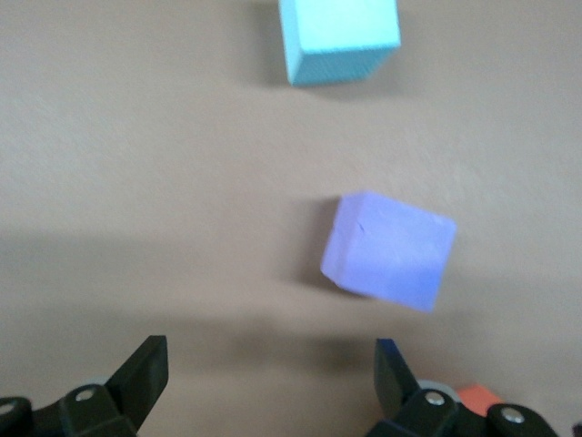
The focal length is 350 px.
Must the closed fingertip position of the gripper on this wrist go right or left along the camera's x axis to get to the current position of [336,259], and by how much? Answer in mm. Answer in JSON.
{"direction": "right", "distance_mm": 37}

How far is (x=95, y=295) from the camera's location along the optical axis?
0.242 meters

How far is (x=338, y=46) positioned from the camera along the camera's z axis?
0.666 feet

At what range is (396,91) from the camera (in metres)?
0.265

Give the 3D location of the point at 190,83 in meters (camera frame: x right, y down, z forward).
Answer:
(-0.072, -0.097, 0.245)

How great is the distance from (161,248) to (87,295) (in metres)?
0.059

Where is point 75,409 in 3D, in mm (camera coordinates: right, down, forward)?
(-60, 52, 97)

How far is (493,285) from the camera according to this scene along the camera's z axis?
28.1cm

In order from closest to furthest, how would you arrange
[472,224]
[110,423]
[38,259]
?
[110,423] → [38,259] → [472,224]

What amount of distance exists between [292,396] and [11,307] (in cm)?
20.3

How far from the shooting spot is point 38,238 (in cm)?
23.6

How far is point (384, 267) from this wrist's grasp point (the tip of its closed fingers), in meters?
0.086

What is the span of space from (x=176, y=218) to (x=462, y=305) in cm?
22.8

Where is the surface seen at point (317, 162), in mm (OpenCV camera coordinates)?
(18, -44, 259)

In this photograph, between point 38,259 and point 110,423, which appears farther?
point 38,259

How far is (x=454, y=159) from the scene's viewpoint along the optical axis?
273 millimetres

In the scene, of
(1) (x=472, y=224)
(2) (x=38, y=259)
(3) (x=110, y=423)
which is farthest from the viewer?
(1) (x=472, y=224)

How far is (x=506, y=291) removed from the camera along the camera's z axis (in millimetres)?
283

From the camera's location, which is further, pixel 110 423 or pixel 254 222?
pixel 254 222

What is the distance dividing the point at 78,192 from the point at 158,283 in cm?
8.2

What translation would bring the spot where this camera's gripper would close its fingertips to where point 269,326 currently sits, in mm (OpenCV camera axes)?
(-7, 13, 92)

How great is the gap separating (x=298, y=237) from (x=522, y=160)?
191 mm

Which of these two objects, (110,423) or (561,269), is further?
(561,269)

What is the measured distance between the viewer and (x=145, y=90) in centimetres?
24.2

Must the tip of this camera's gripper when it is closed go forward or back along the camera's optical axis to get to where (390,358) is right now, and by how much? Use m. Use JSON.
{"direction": "back", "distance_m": 0.033}

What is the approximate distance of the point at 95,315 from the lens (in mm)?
242

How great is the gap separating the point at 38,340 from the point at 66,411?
0.182 meters
